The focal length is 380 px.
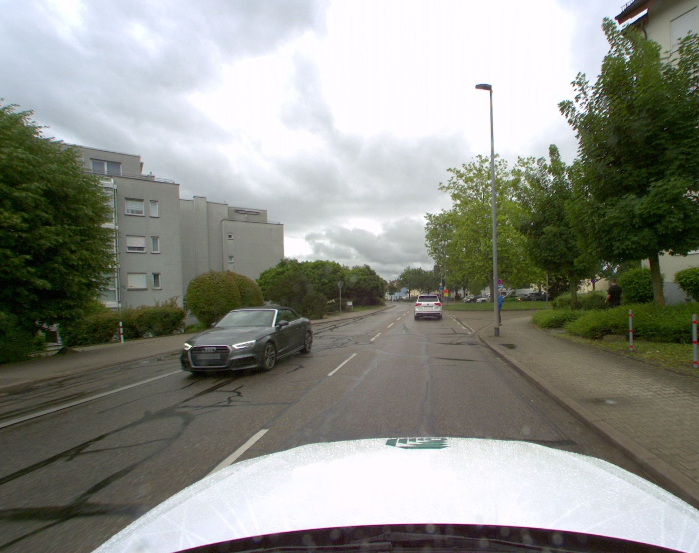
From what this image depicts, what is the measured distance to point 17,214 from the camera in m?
11.8

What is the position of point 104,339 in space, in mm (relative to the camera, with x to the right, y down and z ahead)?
(-12510, 3328, 21963)

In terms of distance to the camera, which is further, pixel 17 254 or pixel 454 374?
pixel 17 254

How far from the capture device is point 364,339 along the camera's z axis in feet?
45.9

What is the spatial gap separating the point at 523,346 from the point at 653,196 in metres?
4.85

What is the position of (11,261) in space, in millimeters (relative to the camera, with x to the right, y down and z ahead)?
(-8753, -333, 11654)

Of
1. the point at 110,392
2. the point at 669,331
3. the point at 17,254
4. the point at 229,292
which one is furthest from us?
the point at 229,292

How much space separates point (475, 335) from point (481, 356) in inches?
199

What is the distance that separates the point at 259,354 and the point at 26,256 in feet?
27.8

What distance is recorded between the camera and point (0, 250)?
1140cm

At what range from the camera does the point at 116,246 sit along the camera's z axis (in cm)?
1482

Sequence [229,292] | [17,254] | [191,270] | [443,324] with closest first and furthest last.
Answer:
[17,254] < [443,324] < [229,292] < [191,270]

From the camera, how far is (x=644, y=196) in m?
8.36

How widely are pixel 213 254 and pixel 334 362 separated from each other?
4124 cm

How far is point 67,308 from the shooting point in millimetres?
13385

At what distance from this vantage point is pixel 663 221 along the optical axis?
7.99 m

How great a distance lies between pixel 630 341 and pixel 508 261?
32.8 metres

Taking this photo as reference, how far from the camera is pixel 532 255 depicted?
16822 millimetres

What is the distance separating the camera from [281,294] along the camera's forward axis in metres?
29.4

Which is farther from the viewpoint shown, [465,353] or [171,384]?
[465,353]

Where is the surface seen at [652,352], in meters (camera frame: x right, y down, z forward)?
(6.40, 1.57, 6.92)

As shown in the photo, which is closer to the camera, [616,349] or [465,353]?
[616,349]

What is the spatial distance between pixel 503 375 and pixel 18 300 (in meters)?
13.9
